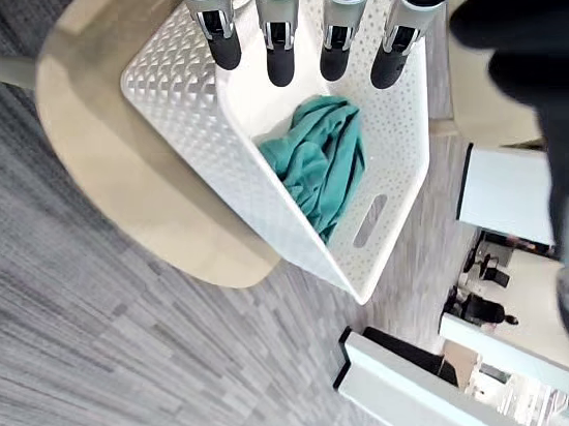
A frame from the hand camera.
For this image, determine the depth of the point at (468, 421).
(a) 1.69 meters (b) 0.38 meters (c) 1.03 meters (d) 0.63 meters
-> a
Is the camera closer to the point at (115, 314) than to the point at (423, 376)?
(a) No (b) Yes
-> b
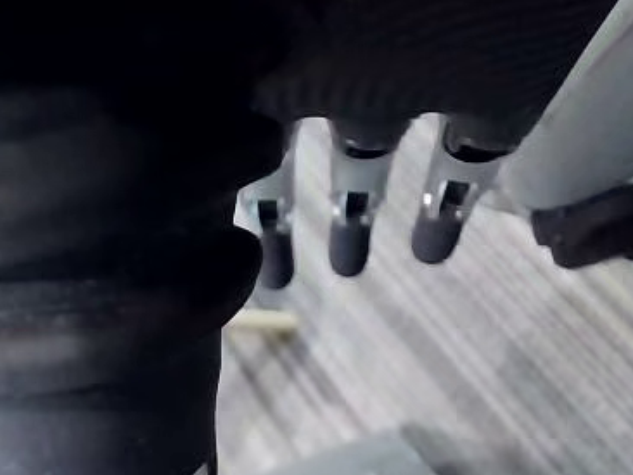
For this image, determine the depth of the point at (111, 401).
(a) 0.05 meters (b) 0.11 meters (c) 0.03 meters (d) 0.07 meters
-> d
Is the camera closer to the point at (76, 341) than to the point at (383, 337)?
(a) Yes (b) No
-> a
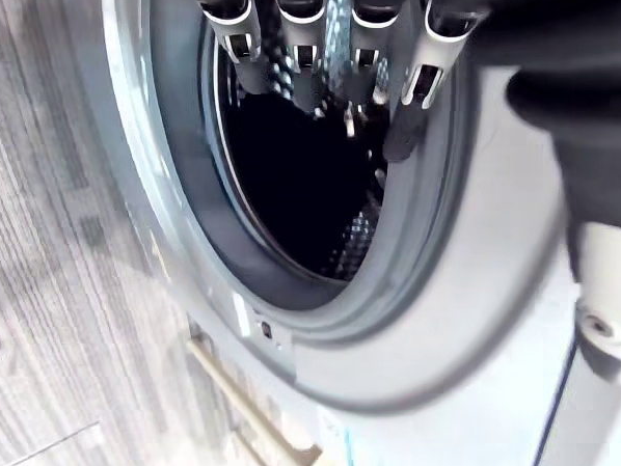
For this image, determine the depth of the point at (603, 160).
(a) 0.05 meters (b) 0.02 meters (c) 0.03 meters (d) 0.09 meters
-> a
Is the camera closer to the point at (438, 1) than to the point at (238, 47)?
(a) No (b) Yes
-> b
